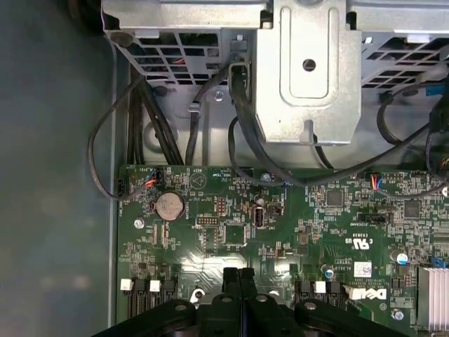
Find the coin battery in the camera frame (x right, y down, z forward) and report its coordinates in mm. (-39, 25, 203)
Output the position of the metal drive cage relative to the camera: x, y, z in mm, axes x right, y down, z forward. (40, -47, 128)
